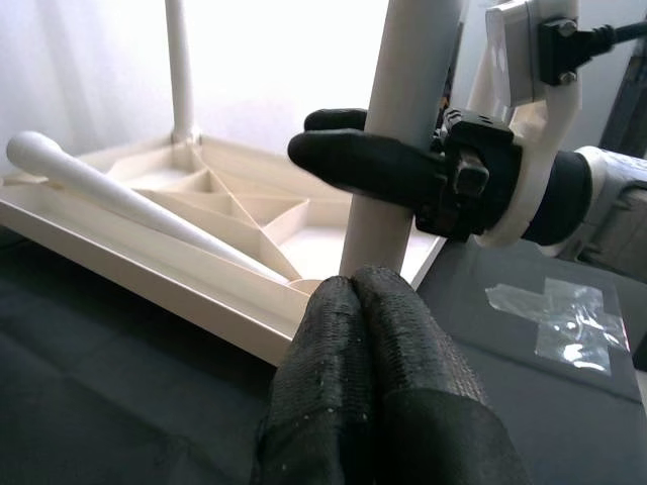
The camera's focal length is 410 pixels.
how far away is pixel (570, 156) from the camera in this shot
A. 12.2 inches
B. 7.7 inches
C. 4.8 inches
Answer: B
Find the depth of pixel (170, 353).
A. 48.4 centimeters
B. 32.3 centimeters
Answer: B
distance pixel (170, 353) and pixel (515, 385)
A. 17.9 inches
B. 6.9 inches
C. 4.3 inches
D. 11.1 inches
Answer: D
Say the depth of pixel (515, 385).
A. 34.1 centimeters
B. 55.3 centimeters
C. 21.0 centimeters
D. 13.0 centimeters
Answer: A
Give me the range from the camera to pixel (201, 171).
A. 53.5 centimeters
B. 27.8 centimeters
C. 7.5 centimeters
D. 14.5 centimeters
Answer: A
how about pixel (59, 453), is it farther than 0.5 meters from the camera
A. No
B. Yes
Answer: A
